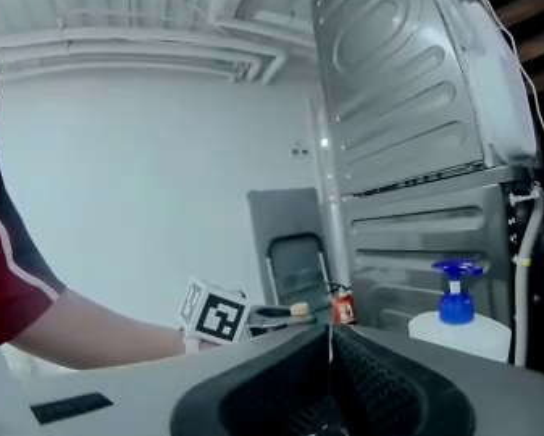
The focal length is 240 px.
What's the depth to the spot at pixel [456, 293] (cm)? 16.3 cm
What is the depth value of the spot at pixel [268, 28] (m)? 1.559 m
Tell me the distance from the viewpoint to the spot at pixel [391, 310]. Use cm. 60.7 cm
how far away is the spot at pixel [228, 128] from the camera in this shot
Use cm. 207.6 cm
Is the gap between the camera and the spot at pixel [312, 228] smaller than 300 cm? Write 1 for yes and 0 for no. 1
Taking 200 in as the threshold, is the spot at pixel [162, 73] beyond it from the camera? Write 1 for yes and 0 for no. 0
